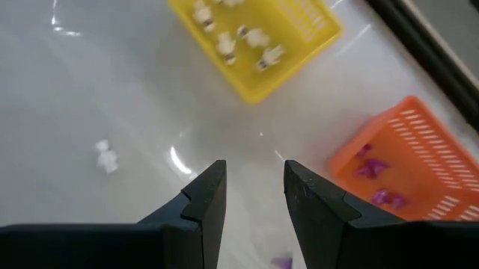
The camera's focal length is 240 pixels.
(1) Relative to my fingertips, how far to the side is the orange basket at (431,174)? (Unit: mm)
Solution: right 216 mm
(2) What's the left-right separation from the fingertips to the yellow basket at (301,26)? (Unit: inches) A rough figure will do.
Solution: right 2 in
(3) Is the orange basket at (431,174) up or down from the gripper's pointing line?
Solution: down
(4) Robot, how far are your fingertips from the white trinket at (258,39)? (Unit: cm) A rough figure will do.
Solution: approximately 19 cm
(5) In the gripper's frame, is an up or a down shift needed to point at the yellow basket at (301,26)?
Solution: up
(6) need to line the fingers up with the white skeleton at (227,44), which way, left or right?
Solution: left
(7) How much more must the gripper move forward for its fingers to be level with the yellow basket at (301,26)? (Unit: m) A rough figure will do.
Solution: approximately 0.19 m
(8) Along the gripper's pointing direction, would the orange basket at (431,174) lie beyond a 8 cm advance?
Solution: yep
